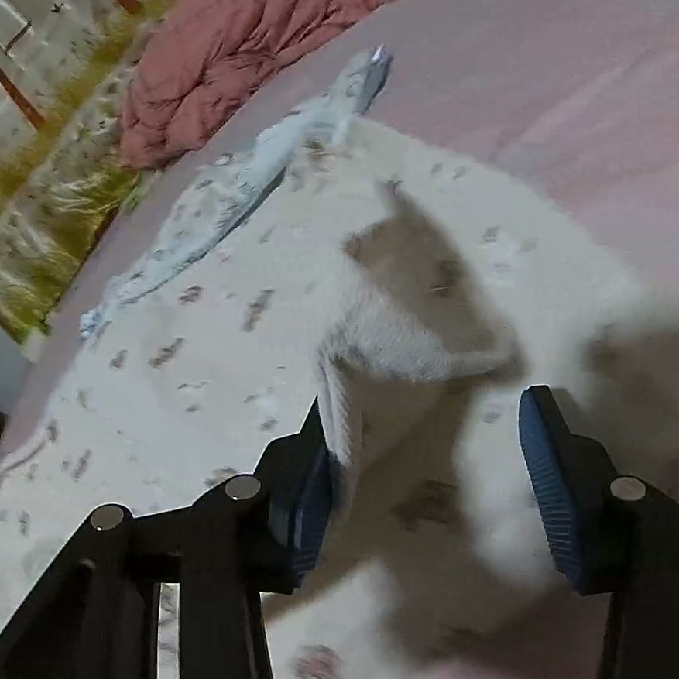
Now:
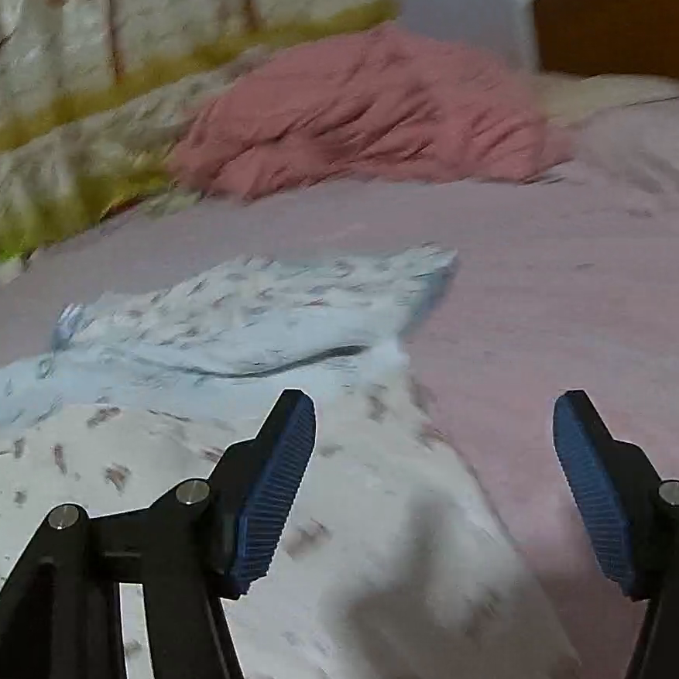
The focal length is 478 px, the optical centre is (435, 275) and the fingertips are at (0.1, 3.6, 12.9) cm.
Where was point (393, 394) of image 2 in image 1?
[360, 139]
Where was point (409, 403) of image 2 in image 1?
[378, 136]
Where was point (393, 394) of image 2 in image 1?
[360, 139]
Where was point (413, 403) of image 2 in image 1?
[383, 134]
